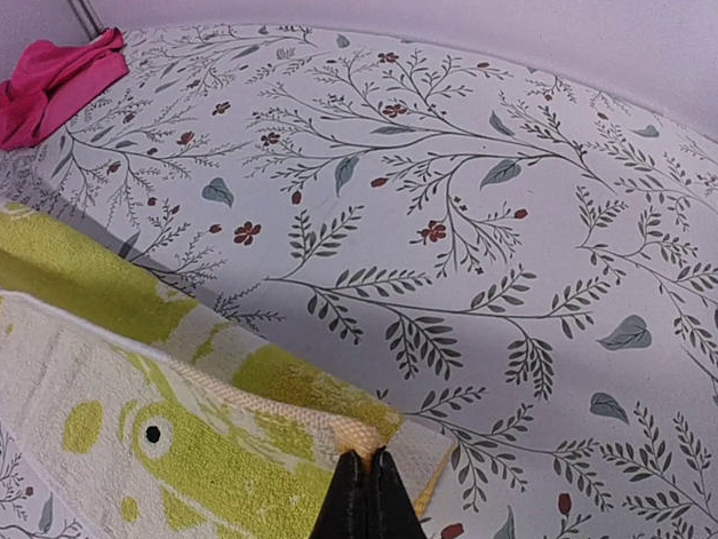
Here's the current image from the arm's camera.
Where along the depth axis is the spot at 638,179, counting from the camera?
203 millimetres
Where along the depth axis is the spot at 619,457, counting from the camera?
135 millimetres
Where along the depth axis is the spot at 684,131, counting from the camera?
219 millimetres
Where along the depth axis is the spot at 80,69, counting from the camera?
420 millimetres
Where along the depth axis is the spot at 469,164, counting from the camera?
225 millimetres
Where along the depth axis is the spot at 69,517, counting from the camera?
149 millimetres
